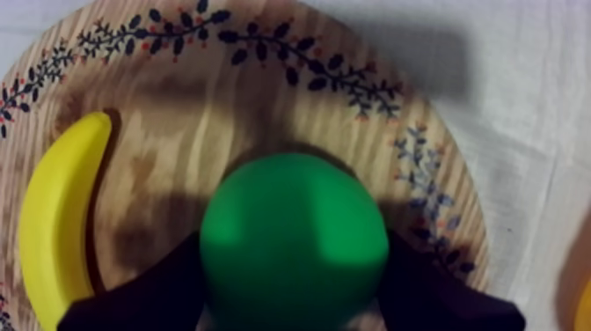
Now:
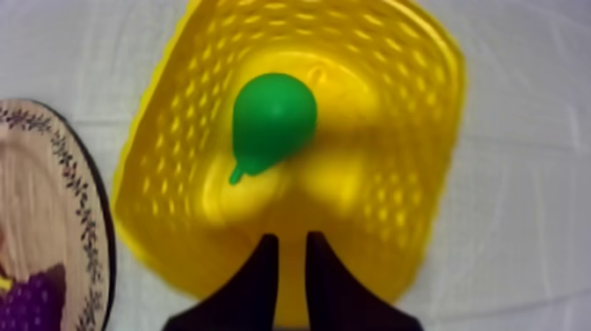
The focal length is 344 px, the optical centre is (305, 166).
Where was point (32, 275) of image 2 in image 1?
out of view
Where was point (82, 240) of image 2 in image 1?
out of view
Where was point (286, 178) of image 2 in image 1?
out of view
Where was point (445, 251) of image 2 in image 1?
out of view
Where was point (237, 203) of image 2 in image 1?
out of view
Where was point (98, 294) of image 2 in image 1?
out of view
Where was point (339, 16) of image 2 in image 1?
out of view
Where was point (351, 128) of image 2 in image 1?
out of view
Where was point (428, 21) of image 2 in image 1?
out of view
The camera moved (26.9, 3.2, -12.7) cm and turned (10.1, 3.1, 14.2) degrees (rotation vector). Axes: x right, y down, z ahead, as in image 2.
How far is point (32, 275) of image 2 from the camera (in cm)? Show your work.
Match in image 1: out of view, so can't triangulate
Estimated depth ≈ 22.1 cm
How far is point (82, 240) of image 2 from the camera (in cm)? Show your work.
Match in image 1: out of view, so can't triangulate
Estimated depth ≈ 25.4 cm
